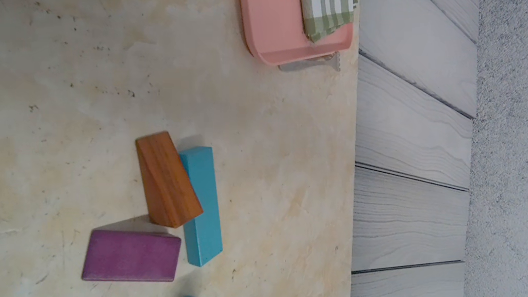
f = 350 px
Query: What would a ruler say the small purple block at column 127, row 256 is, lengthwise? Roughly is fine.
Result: 60mm
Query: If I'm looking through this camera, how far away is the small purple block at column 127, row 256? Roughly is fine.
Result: 227mm
